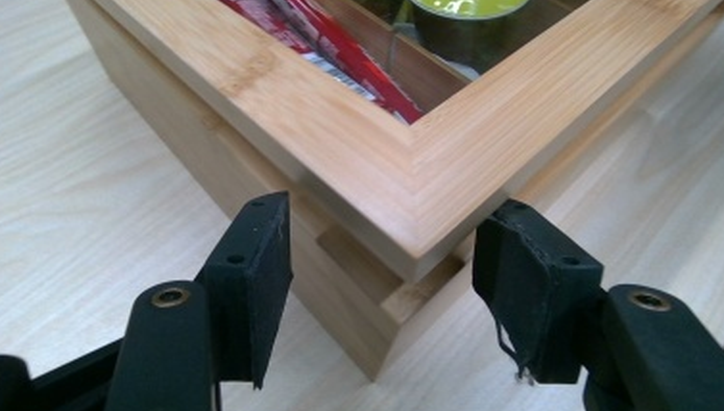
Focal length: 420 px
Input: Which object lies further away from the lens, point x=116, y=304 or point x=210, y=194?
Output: Point x=210, y=194.
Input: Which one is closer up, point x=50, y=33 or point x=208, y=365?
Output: Point x=208, y=365.
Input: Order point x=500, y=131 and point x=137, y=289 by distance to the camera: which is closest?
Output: Point x=500, y=131.
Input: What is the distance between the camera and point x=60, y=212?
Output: 195 millimeters.
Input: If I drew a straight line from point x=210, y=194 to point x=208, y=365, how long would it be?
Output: 158 millimeters.
